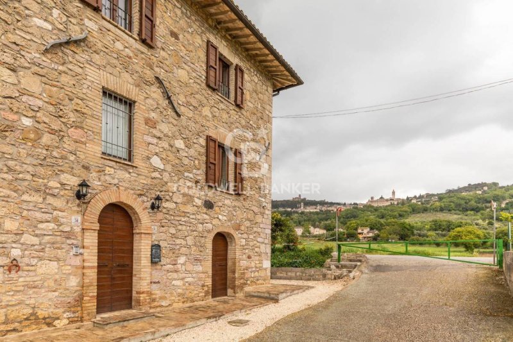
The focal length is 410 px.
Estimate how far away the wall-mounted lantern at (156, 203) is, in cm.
852.3
